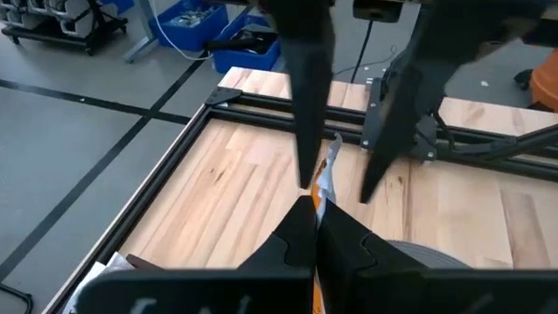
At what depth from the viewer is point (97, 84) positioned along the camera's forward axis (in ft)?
7.357

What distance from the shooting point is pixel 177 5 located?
2696 mm

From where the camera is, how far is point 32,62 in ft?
8.201

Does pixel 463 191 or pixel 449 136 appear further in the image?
pixel 449 136

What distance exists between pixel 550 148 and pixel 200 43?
2.409 meters

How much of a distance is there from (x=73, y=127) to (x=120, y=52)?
0.934 metres

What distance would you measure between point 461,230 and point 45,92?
8.823ft

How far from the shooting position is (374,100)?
0.579 metres

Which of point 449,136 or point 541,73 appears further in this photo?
point 541,73

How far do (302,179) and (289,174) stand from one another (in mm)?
386

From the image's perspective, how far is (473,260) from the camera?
39.0 centimetres

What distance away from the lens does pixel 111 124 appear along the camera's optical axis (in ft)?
6.299

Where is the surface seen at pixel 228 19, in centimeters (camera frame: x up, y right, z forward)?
(121.9, -44.3, 267.6)

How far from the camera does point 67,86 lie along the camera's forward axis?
2.250 meters

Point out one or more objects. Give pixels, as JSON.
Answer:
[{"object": "sachet", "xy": [319, 191]}]

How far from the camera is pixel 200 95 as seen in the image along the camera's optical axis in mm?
2076

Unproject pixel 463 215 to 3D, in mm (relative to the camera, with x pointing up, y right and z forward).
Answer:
(-87, 273, 435)

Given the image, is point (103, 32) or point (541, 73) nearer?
point (541, 73)
